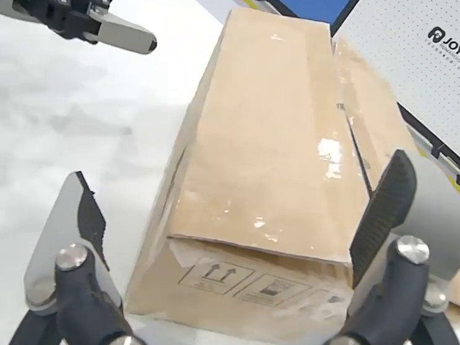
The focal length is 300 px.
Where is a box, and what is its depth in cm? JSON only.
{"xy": [261, 202], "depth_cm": 18.8}
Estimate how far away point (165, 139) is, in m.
0.39
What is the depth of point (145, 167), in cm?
35.4
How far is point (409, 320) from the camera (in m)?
0.07
